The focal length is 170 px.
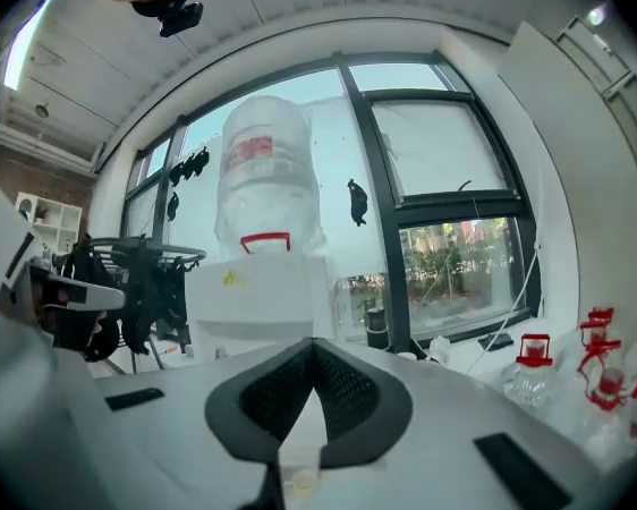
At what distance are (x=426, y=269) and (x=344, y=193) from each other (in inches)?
23.56

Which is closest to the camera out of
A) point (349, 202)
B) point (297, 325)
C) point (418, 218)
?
point (297, 325)

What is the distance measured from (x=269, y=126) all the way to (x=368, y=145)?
672 mm

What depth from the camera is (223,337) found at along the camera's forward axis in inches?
11.25

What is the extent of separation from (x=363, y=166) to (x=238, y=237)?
832mm

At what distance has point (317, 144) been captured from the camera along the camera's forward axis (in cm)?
96.5

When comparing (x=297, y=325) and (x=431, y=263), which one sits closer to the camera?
(x=297, y=325)

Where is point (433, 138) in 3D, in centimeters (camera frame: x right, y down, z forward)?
(68.3, -68.8, 78.9)

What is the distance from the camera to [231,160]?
1.132ft

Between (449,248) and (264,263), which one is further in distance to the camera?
(449,248)

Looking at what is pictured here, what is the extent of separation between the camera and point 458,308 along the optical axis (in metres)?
0.766

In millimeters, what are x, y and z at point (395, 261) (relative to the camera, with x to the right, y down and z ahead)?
(353, 28, 750)

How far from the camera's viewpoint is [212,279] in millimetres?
281

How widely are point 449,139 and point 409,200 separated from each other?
546mm

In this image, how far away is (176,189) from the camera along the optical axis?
1.194 meters

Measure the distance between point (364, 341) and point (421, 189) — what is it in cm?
83.1

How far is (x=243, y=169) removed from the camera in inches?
13.13

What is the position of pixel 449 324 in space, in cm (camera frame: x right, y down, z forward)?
(70.5, 37.1, 75.2)

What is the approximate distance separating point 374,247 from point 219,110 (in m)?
1.921

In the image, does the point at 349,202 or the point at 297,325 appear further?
the point at 349,202

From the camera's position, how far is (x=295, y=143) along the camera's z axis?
36.4cm

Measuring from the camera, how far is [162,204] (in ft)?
3.785

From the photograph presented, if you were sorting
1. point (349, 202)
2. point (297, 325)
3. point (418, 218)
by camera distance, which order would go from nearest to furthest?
point (297, 325) → point (418, 218) → point (349, 202)
